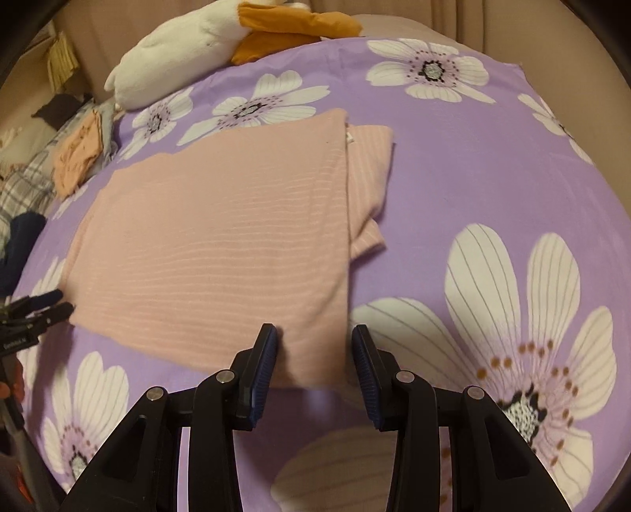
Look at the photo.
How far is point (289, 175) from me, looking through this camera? Approximately 0.178 meters.
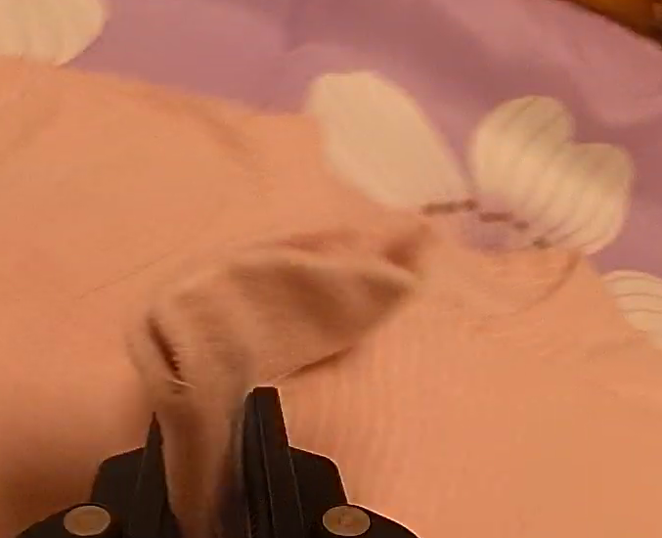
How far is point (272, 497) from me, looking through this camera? Approximately 0.085 meters.
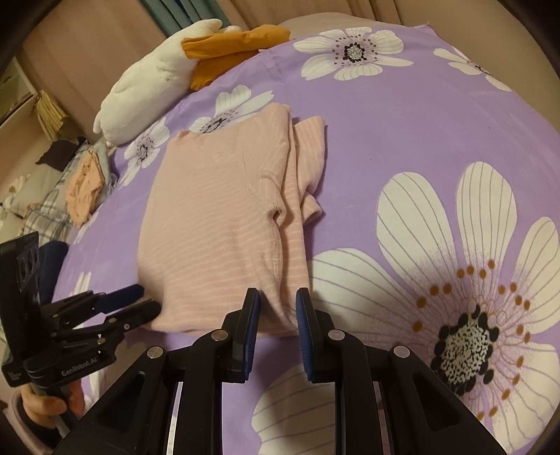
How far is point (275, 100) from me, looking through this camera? Approximately 0.313 meters.
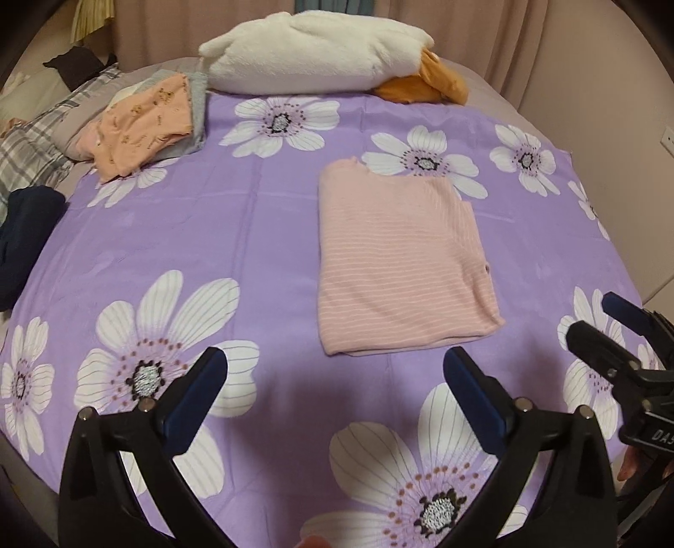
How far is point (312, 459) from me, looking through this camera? Approximately 0.172 meters.
